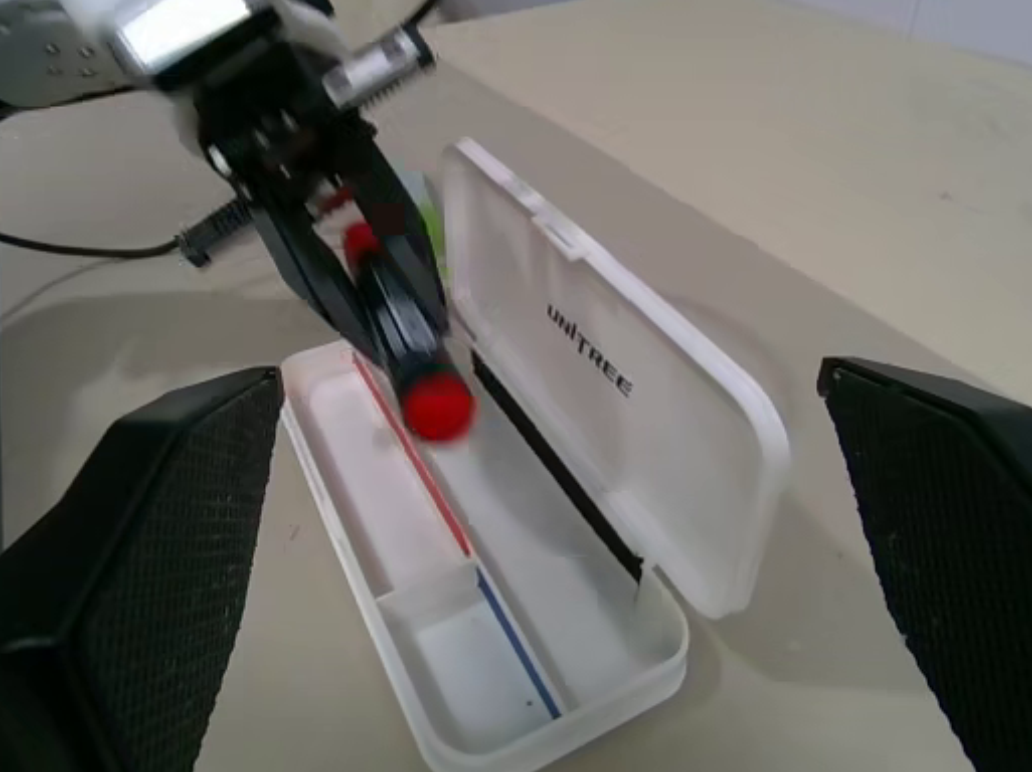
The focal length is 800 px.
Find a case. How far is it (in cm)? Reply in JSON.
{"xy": [511, 553], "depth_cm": 27.4}
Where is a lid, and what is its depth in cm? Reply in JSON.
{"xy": [668, 433], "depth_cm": 22.9}
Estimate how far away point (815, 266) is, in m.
0.42
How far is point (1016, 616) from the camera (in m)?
0.07
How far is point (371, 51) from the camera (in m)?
0.24
